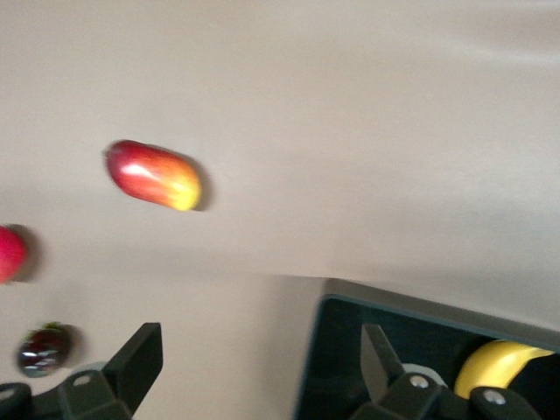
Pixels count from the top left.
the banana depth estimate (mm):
367
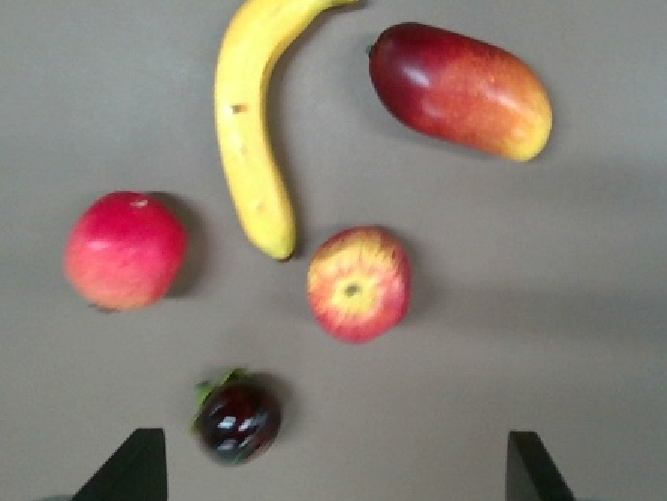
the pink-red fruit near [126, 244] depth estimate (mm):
368
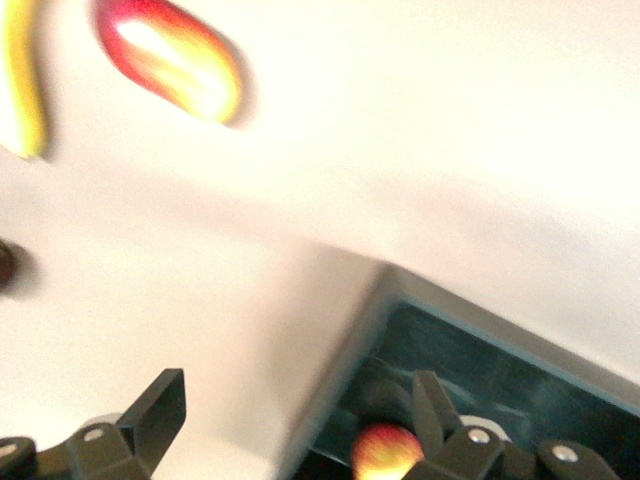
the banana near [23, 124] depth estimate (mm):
322
